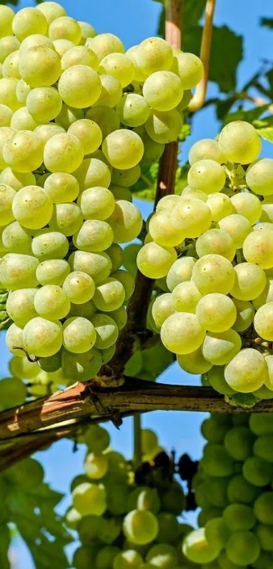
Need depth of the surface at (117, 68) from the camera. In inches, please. approx. 18.6 in
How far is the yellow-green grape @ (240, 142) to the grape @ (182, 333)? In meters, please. approx. 0.078 m
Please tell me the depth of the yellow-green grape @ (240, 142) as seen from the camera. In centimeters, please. approx. 44.9 cm
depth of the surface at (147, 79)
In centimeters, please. approx. 47.8 cm
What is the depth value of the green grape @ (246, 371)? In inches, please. approx. 16.2 in
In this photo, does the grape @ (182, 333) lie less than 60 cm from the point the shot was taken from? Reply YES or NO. YES
